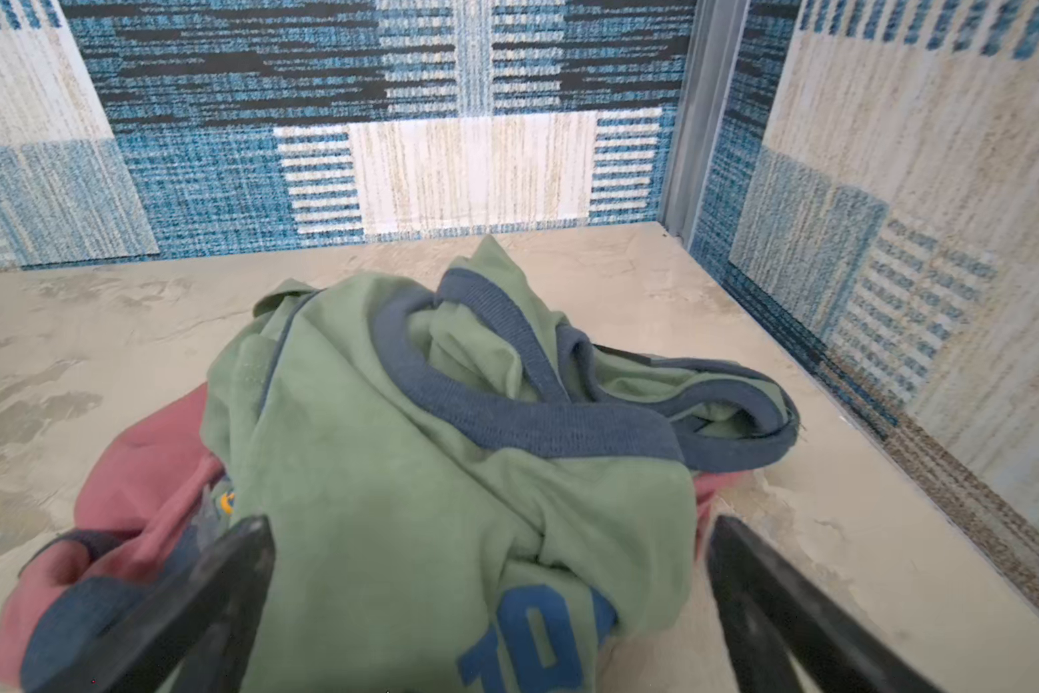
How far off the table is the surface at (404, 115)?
10.7 centimeters
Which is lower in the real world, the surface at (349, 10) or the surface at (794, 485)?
the surface at (794, 485)
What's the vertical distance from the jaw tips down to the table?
12.1 centimeters
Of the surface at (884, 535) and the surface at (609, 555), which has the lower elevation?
the surface at (884, 535)
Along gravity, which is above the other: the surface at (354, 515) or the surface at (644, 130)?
the surface at (354, 515)
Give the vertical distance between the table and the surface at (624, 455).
9.5 centimeters
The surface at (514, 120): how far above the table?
9.8 centimeters
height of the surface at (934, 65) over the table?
17.1 centimeters
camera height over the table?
21.5 centimeters
